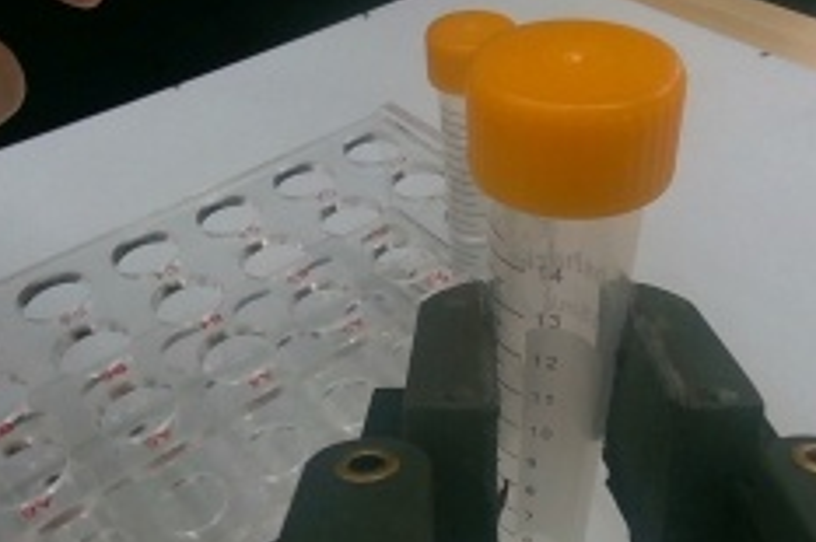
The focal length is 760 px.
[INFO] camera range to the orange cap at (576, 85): 6.4 centimetres
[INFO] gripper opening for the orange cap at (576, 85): 1.9 centimetres
